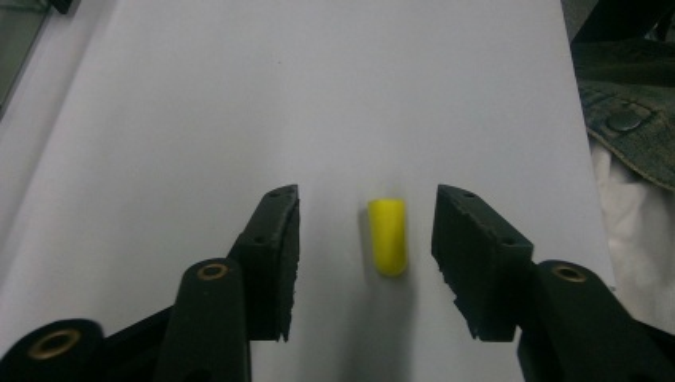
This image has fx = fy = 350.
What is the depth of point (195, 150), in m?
0.129
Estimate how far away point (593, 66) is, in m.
0.356
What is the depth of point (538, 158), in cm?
13.9
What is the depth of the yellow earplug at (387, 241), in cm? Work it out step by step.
Real span ≈ 2.5 cm
Edges: (386, 199), (389, 275)
Span in the image = √((389 - 386)² + (275 - 199)²) = 76 px
Depth = focal length · real span / span in the image = 350 · 2.5 / 76 = 11.5 cm
